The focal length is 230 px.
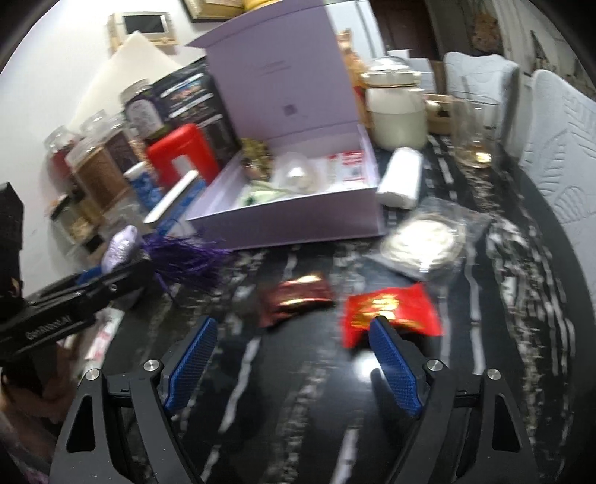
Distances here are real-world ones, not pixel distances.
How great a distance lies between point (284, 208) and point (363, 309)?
125mm

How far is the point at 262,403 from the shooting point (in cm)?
14.8

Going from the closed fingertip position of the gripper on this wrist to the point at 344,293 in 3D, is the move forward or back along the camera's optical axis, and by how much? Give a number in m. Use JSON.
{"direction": "forward", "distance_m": 0.065}

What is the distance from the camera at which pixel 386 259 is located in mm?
203

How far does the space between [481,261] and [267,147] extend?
1.245 feet

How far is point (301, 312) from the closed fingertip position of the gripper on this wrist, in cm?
6.7

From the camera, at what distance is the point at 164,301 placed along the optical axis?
260 mm

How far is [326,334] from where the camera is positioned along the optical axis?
0.174 meters

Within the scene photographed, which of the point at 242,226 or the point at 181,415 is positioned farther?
the point at 242,226

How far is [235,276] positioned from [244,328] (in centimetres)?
6.9

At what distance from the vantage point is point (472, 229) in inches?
6.71

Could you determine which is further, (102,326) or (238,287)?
(102,326)

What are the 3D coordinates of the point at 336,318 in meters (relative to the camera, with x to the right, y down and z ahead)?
(0.035, 0.053, 0.181)

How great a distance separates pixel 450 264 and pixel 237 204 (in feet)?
1.011

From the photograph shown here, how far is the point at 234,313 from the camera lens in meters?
0.216

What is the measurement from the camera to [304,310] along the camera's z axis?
0.641 ft

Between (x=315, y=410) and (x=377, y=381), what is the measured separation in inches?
1.91

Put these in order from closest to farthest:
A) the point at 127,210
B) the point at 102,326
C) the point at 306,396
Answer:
1. the point at 306,396
2. the point at 127,210
3. the point at 102,326

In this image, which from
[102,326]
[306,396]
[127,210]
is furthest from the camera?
[102,326]

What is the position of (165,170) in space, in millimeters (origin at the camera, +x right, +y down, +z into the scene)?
(-196, -128, 297)

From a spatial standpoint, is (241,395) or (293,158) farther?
(293,158)

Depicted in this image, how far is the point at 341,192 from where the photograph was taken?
0.199m

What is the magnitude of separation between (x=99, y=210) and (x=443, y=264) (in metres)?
0.402

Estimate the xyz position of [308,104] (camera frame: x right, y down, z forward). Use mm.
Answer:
(25, -249, 322)

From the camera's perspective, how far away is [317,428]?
12.4cm

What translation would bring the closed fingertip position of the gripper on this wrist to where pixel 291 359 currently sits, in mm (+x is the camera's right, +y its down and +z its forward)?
(-2, 47, 38)

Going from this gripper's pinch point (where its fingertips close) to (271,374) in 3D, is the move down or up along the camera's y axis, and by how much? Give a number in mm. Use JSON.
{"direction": "down", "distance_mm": 59}
